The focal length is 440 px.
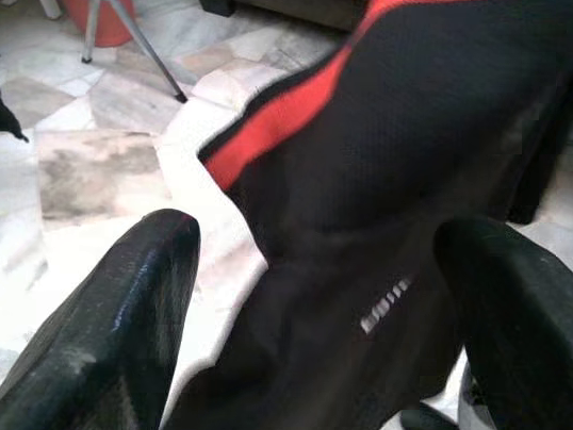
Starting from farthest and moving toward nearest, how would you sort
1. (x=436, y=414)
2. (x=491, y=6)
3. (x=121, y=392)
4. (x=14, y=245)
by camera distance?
(x=14, y=245) → (x=436, y=414) → (x=491, y=6) → (x=121, y=392)

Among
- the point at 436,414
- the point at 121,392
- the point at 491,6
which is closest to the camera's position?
the point at 121,392

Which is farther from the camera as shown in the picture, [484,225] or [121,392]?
[484,225]

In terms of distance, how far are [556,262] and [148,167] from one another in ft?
3.566

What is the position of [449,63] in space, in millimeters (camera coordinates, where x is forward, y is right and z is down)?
(86, 33, -31)

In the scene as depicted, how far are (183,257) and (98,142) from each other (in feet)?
3.789

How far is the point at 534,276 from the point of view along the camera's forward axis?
0.221 feet

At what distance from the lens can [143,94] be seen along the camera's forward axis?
4.043ft

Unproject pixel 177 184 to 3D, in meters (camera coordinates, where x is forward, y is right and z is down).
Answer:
(1.048, -0.267, -0.076)

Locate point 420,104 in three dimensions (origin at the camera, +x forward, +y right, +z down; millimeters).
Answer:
(87, 27, -23)

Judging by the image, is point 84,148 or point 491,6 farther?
point 84,148

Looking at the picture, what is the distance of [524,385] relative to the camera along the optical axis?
6.7cm

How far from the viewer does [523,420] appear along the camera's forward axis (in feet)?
0.223

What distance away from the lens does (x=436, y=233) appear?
0.093 metres

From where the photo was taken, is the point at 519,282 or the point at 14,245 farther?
the point at 14,245

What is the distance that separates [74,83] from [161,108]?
0.963 feet

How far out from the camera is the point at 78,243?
0.959 meters

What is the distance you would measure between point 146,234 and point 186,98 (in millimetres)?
1225

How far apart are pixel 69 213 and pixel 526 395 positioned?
108.1 cm

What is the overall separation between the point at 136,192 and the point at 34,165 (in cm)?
28.7

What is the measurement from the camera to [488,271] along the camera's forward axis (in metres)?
0.077

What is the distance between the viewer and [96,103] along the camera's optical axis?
3.960ft

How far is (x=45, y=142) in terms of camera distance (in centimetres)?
111.9
